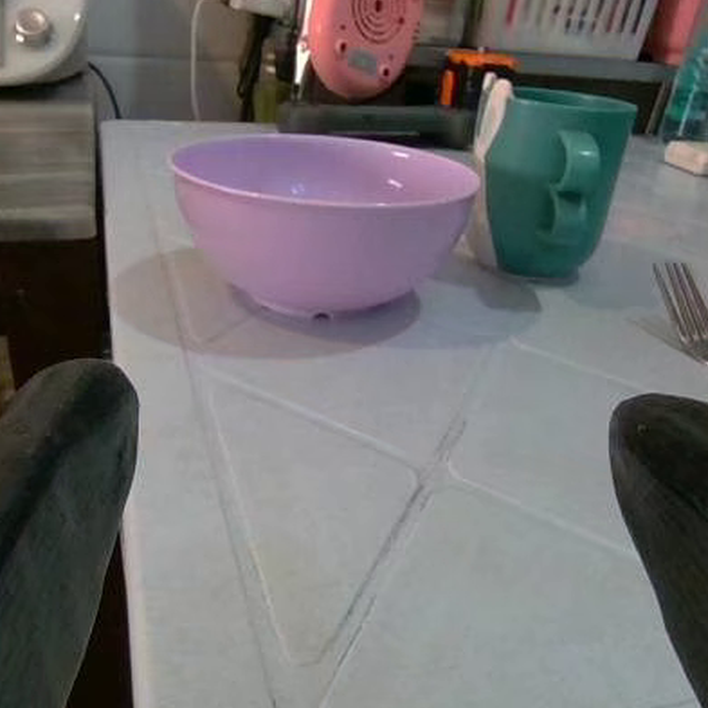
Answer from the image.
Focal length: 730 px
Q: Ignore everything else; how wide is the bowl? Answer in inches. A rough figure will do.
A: 5
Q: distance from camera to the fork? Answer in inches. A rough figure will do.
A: 14
